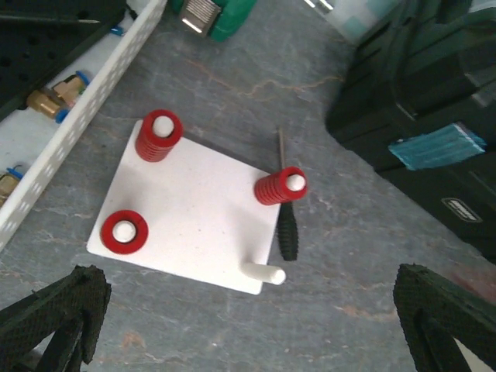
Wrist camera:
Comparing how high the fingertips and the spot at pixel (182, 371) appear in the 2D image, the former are higher.
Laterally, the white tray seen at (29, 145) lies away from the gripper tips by 18.5 centimeters left.
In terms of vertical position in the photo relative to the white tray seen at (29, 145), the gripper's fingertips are further down.
